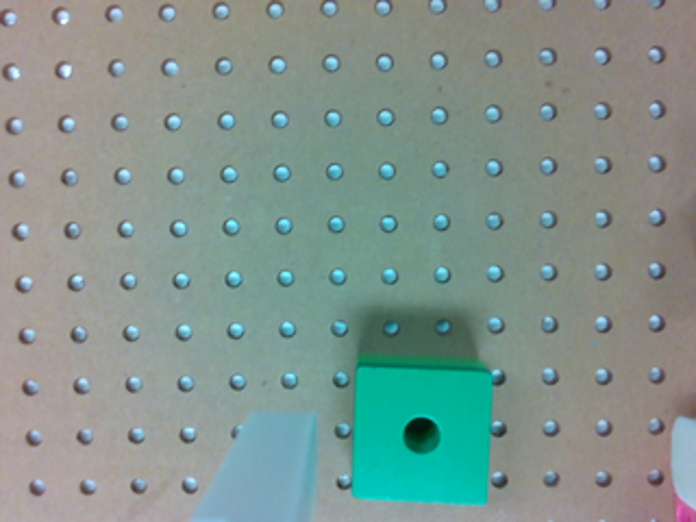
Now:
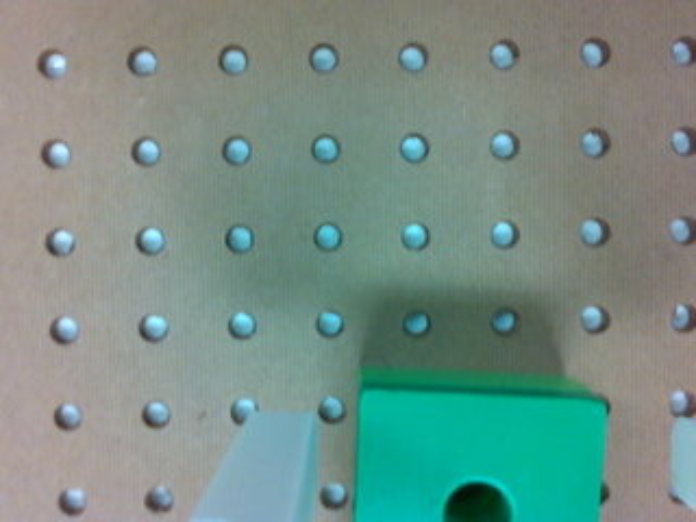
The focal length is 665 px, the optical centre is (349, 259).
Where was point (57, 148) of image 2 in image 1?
[179, 226]
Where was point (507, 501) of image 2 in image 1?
[438, 429]
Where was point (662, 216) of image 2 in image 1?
[534, 264]
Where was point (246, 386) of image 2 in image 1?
[290, 365]
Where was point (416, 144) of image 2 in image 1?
[390, 221]
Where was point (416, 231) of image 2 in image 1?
[390, 273]
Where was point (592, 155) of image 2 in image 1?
[493, 228]
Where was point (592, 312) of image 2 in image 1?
[495, 320]
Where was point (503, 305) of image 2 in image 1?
[442, 317]
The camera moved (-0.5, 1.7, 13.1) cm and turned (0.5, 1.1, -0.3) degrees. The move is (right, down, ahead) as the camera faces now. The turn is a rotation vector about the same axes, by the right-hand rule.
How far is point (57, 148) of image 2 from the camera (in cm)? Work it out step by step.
Same point in image 1: (179, 226)
Lens distortion: small
With the camera's turn undone = (179, 226) rotated by (-0.5, -1.1, 0.3) degrees = (166, 231)
Shift in x = 166 - 57 = 109 px
Pixels from centre = 166 - 349 = -183 px
Depth = (focal length * move right - pixels from centre * move ahead) / shift = (665 * (-0.5) - (-183) * 13.1) / 109 = (-332.5 - (-2397.3)) / 109 = 2064.8 / 109 = 18.9 cm
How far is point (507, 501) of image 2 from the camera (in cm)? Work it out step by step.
Same point in image 1: (438, 429)
Lens distortion: small
With the camera's turn undone = (438, 429) rotated by (-0.5, -1.1, 0.3) degrees = (424, 435)
Shift in x = 424 - 507 = -83 px
Pixels from centre = 424 - 349 = 75 px
Depth = (focal length * move right - pixels from centre * move ahead) / shift = (665 * (-0.5) - 75 * 13.1) / (-83) = (-332.5 - 982.5) / (-83) = -1315 / (-83) = 15.8 cm
